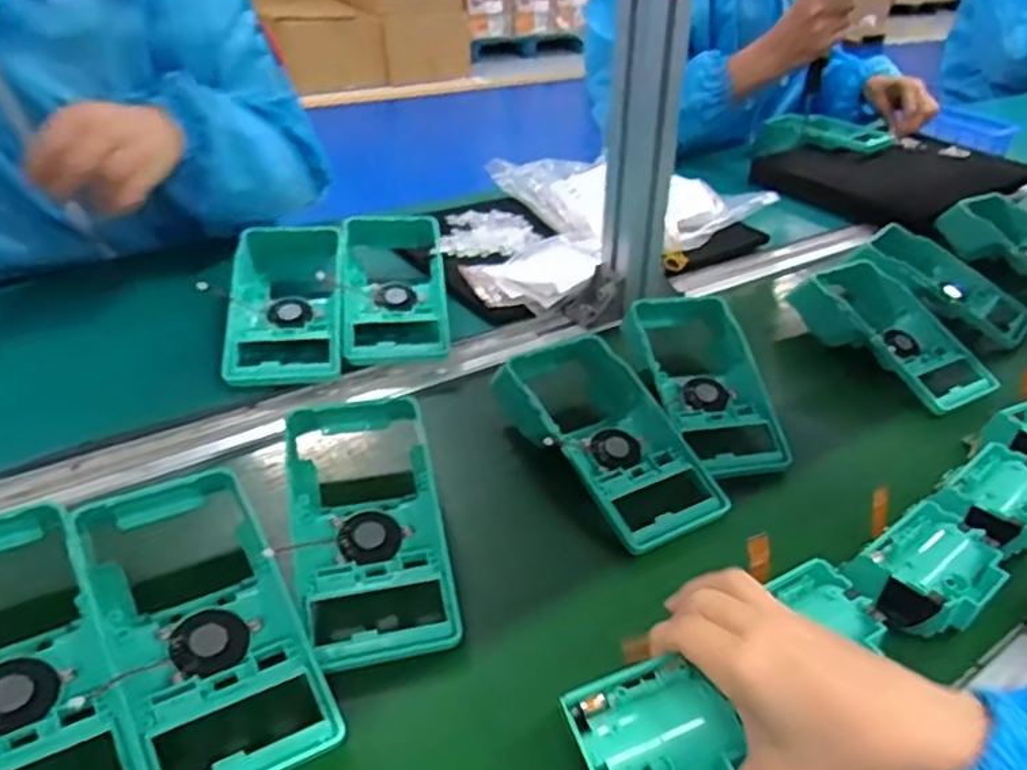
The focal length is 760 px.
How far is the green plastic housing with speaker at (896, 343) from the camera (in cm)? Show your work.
Edges: (816, 272), (958, 408)
Physical size ~ 17.3 cm
Apparent size = sqrt((958 - 816)**2 + (408 - 272)**2) = 197 px
Depth = focal length * physical size / apparent size = 760 * 17.3 / 197 = 66.7 cm
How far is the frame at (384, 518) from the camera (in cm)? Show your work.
Edges: (340, 403), (389, 662)
Physical size ~ 15.6 cm
Apparent size = sqrt((389 - 340)**2 + (662 - 403)**2) = 264 px
Depth = focal length * physical size / apparent size = 760 * 15.6 / 264 = 44.9 cm
